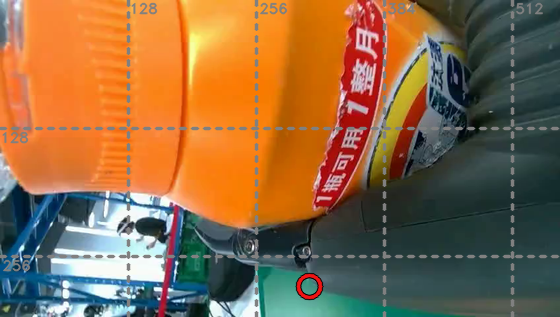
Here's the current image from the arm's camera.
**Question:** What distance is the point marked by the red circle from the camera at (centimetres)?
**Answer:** about 62.1 cm

